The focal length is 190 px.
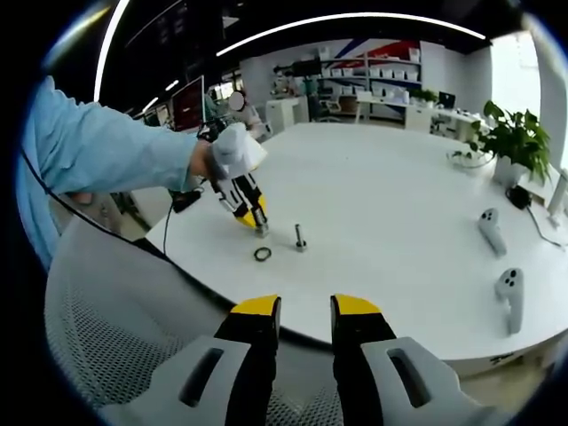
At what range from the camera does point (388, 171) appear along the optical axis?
0.545 metres

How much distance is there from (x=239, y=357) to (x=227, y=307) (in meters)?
0.273

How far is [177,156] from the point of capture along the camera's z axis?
0.243 metres

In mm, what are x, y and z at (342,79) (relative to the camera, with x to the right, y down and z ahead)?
(1285, -3910, 4361)

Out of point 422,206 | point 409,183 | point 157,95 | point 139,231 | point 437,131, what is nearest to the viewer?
point 422,206

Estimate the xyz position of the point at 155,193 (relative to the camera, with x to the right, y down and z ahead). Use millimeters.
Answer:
(-1726, -235, 1791)

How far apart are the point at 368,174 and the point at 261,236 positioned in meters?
0.372

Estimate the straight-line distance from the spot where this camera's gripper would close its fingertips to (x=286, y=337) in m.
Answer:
0.163

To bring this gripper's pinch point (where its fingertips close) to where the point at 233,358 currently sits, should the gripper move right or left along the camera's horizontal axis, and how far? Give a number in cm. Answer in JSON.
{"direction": "left", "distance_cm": 3.4}

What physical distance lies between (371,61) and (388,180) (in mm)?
5386

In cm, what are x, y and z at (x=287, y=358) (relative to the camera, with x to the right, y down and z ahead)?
(-1.4, 20.1, 20.4)

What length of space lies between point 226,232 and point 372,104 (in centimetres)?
553.5

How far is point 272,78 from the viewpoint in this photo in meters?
4.649

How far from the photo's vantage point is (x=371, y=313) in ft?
0.266

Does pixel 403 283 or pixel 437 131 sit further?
pixel 437 131

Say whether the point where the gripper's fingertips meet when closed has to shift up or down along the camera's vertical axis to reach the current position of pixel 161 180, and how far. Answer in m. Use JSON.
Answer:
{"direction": "up", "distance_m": 0.110}

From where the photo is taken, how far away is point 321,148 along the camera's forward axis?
2.510ft

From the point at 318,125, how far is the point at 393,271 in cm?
109.1

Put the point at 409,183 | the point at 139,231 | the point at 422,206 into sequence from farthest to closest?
the point at 139,231
the point at 409,183
the point at 422,206

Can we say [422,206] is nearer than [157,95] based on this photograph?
Yes

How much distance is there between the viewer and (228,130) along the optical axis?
22.1cm

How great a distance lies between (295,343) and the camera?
0.220m

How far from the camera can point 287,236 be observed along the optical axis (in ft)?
1.265

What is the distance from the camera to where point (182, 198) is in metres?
0.559

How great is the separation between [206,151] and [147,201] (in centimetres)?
221.4

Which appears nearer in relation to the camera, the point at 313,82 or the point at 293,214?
the point at 293,214

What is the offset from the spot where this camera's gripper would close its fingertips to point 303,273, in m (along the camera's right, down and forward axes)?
(-0.003, 0.048, 0.182)
